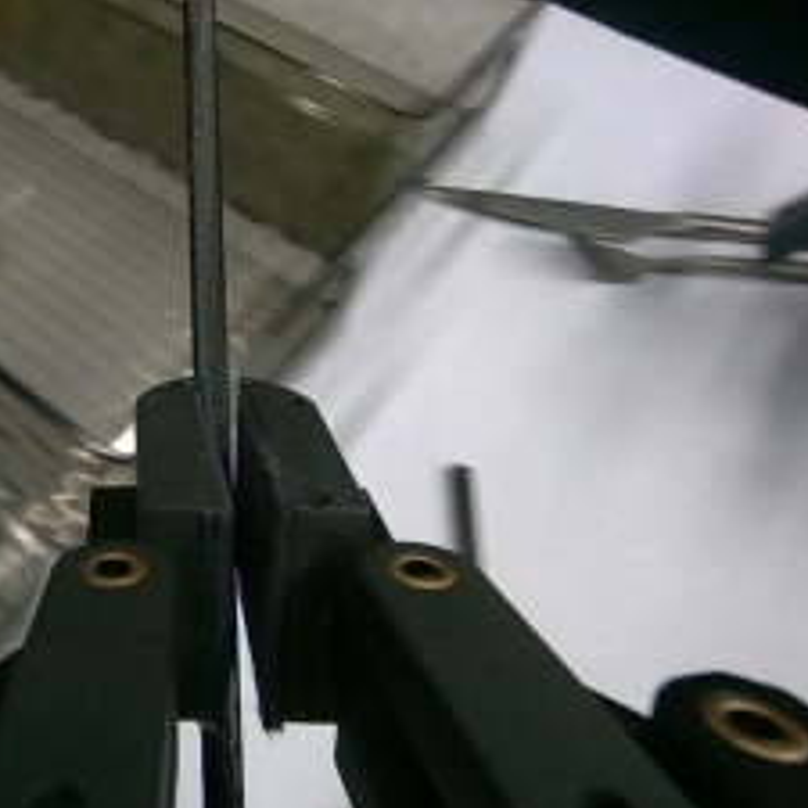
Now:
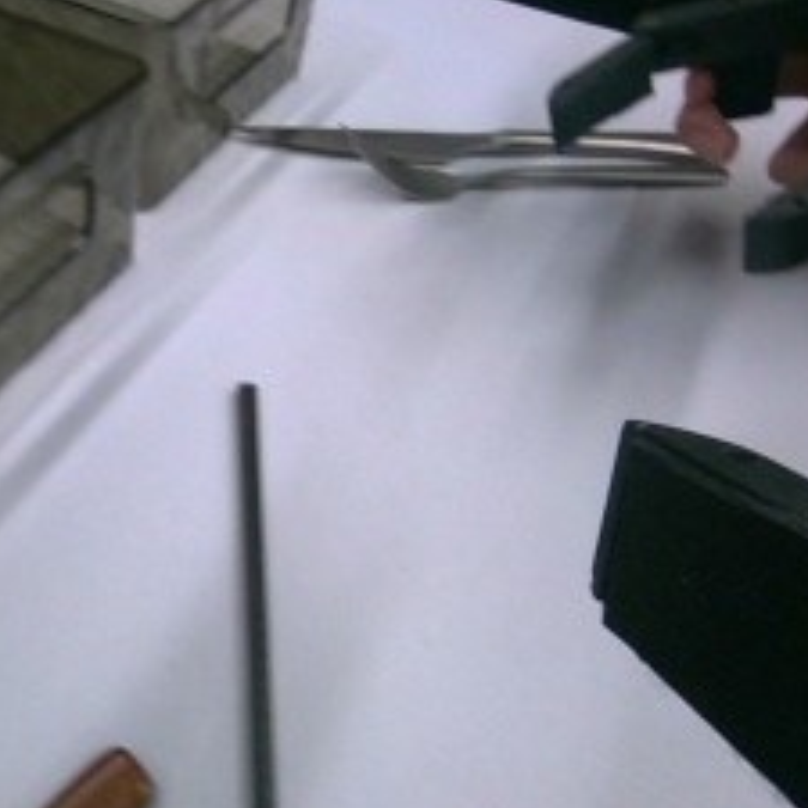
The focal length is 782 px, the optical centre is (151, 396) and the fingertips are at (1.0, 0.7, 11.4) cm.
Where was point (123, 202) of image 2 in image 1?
[357, 278]
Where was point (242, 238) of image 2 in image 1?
[442, 308]
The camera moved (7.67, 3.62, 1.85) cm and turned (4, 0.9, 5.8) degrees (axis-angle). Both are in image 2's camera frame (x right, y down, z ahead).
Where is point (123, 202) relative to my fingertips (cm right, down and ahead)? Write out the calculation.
Match in image 1: (357, 278)
Lens distortion: small
With the camera's turn undone = (357, 278) rotated by (-4, -0.9, -5.8) degrees = (332, 314)
Parallax in x = 332 - 123 = 209 px
Pixels from centre = 332 - 151 = 181 px
Depth = (focal length * move right - pixels from centre * move ahead) / parallax = (782 * 7.67 - 181 * 1.85) / 209 = (5997.94 - 334.85) / 209 = 5663.09 / 209 = 27.1 cm
Right of the camera = (x - centre x) * depth / focal length = (123 - 151) * 27.1 / 782 = -1.0 cm
Down from the camera = (y - centre y) * depth / focal length = (202 - 396) * 27.1 / 782 = -6.7 cm
From the fingertips = (right, down, depth) - fingertips = (-1.0, -6.7, 27.1) - (1.0, 0.7, 11.4) = (-2.0, -7.4, 15.7) cm
Between the fingers? no
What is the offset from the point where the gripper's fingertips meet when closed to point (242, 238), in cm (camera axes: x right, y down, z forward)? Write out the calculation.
Match in image 1: (442, 308)
Lens distortion: small
With the camera's turn undone = (442, 308) rotated by (-4, -0.9, -5.8) degrees = (419, 335)
Parallax in x = 419 - 242 = 177 px
Pixels from centre = 419 - 151 = 268 px
Depth = (focal length * move right - pixels from centre * move ahead) / parallax = (782 * 7.67 - 268 * 1.85) / 177 = (5997.94 - 495.8) / 177 = 5502.14 / 177 = 31.1 cm
Right of the camera = (x - centre x) * depth / focal length = (242 - 151) * 31.1 / 782 = 3.6 cm
Down from the camera = (y - centre y) * depth / focal length = (238 - 396) * 31.1 / 782 = -6.3 cm
From the fingertips = (right, down, depth) - fingertips = (3.6, -6.3, 31.1) - (1.0, 0.7, 11.4) = (2.6, -7.0, 19.7) cm
Between the fingers? no
